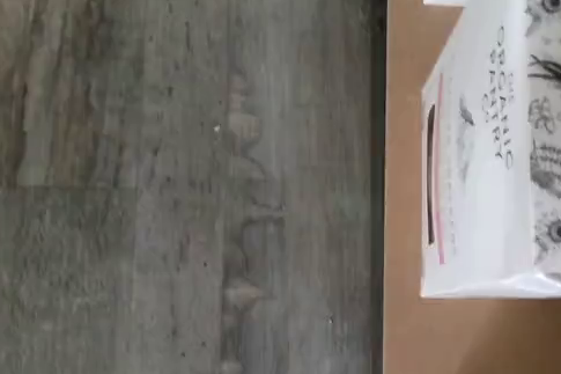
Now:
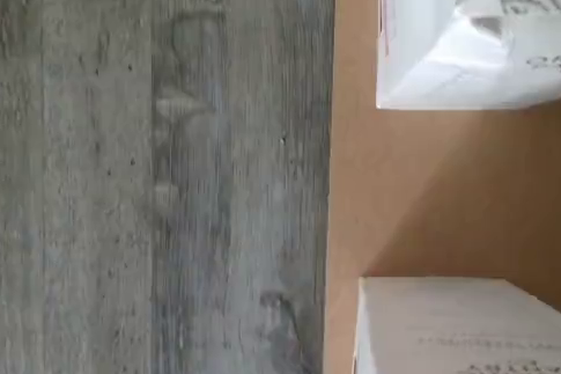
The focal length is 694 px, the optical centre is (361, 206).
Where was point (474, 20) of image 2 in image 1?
[547, 274]
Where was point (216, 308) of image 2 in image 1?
out of view
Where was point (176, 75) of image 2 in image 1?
[243, 269]
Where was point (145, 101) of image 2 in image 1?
[216, 291]
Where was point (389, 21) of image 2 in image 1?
[445, 241]
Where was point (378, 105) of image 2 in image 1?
[422, 295]
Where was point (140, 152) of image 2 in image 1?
[210, 335]
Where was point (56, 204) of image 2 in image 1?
out of view
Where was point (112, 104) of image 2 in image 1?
[189, 295]
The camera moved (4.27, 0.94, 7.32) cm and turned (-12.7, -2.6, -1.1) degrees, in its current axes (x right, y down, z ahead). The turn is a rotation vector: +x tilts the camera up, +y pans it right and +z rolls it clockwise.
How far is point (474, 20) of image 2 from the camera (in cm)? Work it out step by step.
In image 1: (547, 274)
Lens distortion: small
Corrected for the turn = (547, 274) rotated by (12.7, 2.6, 1.1) degrees = (582, 123)
Disparity in x = 582 - 474 = 108 px
Pixels from centre = 582 - 361 = 221 px
Depth = (focal length * move right - pixels from centre * move ahead) / disparity = (694 * 4.27 - 221 * 7.32) / 108 = (2963.38 - 1617.72) / 108 = 1345.66 / 108 = 12.5 cm
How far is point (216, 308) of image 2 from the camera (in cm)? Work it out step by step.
In image 1: out of view, so can't triangulate
Depth by eye ≈ 37.7 cm
